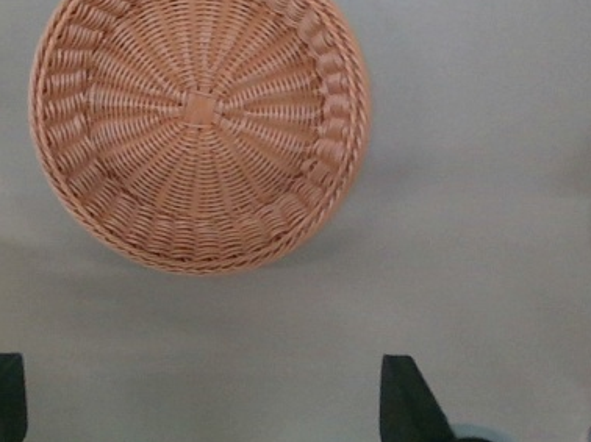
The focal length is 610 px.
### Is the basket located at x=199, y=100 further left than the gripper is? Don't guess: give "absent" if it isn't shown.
yes

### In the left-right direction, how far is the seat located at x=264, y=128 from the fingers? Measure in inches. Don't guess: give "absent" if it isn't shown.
absent

